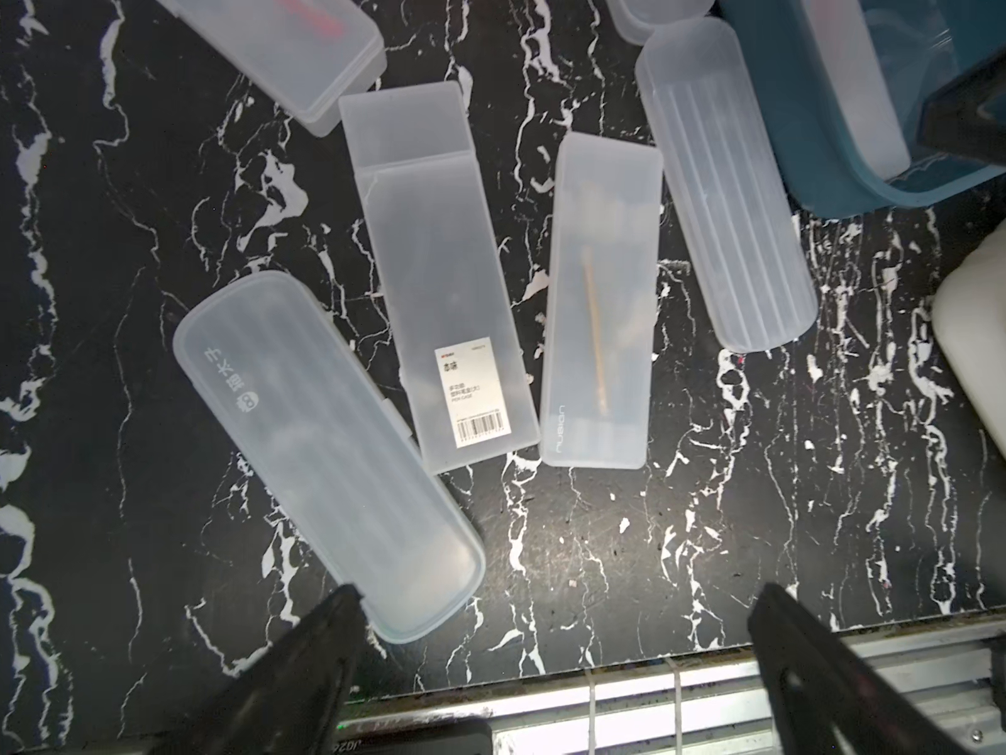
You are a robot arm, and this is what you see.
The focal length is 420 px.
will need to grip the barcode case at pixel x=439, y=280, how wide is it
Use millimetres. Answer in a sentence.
The physical width of the barcode case at pixel x=439, y=280 comes out to 69 millimetres.

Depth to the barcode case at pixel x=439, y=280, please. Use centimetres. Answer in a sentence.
Along the camera's viewing axis, the barcode case at pixel x=439, y=280 is 24.7 centimetres out.

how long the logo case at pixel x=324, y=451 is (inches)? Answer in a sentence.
From one end to the other, the logo case at pixel x=324, y=451 is roughly 8.5 inches.

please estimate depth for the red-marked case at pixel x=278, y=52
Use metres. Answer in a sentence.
From the viewpoint of this photo, the red-marked case at pixel x=278, y=52 is 0.235 metres away.

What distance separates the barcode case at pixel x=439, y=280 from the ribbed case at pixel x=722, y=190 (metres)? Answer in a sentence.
distance from the barcode case at pixel x=439, y=280 to the ribbed case at pixel x=722, y=190 is roughly 0.203 metres

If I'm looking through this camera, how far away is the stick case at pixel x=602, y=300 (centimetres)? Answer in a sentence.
Along the camera's viewing axis, the stick case at pixel x=602, y=300 is 28.4 centimetres out.

